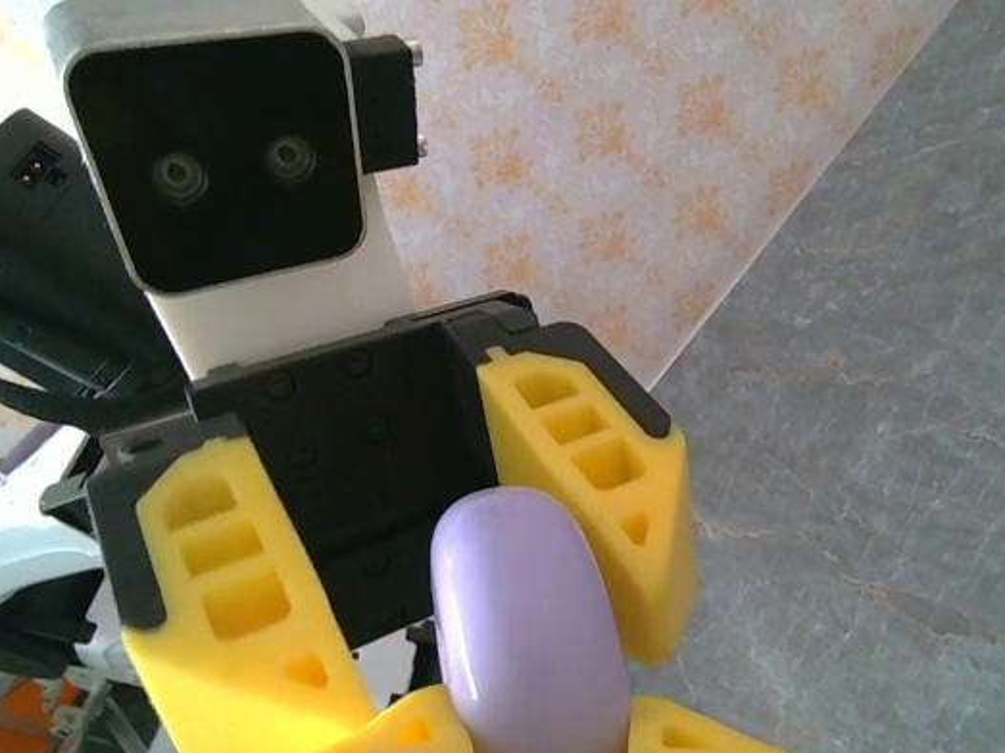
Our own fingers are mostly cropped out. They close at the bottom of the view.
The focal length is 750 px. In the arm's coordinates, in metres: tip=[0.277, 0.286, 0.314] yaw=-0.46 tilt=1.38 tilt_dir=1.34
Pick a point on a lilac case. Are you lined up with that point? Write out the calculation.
Lilac case: pixel (525, 632)
Going straight down, the gripper lands at: (562, 737)
Offset right in the picture ≈ 0.014 m (as if seen from straight overhead; perspective puts the point's pixel left of the landing spot)
Offset up in the picture ≈ 0.001 m
Picture right, in the arm's axes = (cos(yaw), sin(yaw)) = (cos(-0.46), sin(-0.46)) = (0.896, -0.444)
Picture up, in the arm's axes = (-sin(yaw), cos(yaw)) = (0.444, 0.896)
Move = offset right · picture right + offset up · picture up = 0.014 · (0.896, -0.444) + 0.001 · (0.444, 0.896) = (0.013, -0.005) m
Goal = tip + move = (0.277, 0.286) + (0.013, -0.005) = (0.290, 0.281) m
Length of the move = √(0.013² + (-0.005)²) = 0.014 m
Lined up (within 0.02 m)? 0.014 < 0.02, so yes
